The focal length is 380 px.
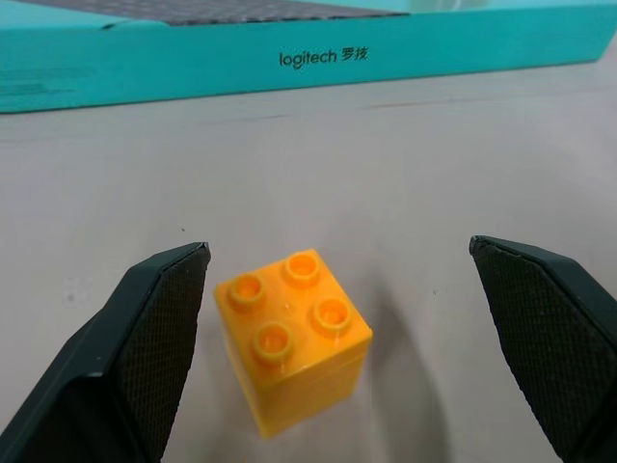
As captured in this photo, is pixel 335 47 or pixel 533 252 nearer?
pixel 533 252

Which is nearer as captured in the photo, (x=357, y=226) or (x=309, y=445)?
(x=309, y=445)

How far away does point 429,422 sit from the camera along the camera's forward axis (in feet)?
0.353

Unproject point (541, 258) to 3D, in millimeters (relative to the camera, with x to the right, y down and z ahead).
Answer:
(46, 5, 75)

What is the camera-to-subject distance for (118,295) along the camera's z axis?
0.068 m

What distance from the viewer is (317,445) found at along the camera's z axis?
0.103 metres

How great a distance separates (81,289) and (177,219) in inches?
1.79

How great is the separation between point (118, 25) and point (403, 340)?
0.739ft

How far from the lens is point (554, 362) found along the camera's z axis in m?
0.068

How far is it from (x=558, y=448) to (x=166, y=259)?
85mm

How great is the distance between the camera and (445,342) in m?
0.125

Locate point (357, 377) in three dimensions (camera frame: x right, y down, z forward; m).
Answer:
(0.013, 0.041, 0.106)

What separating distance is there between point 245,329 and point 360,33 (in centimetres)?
22.1

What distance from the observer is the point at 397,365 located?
0.120 meters

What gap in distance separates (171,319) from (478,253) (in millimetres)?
76

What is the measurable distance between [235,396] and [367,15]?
0.774 ft

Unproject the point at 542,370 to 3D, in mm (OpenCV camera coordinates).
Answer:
(44, 26, 71)

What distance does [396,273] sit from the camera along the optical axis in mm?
145

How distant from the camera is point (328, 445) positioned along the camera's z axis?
0.339ft

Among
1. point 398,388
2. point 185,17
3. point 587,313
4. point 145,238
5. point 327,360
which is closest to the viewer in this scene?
point 587,313

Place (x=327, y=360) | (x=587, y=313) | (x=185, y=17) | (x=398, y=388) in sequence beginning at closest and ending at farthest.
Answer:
(x=587, y=313) → (x=327, y=360) → (x=398, y=388) → (x=185, y=17)

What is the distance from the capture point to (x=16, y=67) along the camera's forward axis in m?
0.212
